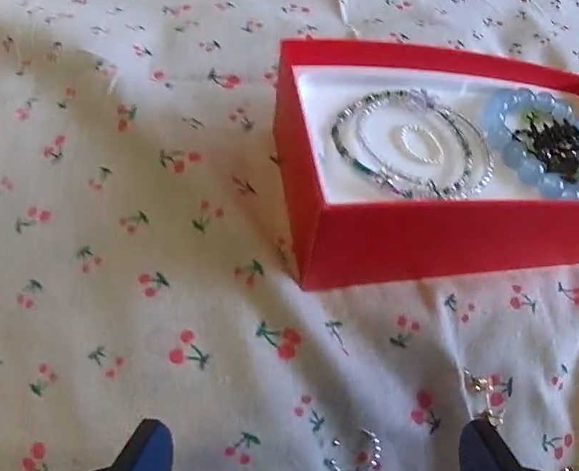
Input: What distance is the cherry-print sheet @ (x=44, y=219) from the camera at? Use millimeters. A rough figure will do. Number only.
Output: 184
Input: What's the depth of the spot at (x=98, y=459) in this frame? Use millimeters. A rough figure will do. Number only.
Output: 136
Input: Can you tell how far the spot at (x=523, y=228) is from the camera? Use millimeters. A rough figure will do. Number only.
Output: 156
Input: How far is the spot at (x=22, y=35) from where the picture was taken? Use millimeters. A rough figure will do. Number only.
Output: 233
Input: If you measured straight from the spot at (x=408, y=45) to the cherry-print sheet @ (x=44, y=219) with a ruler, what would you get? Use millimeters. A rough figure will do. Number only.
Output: 183
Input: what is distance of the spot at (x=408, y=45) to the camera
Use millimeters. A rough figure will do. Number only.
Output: 185
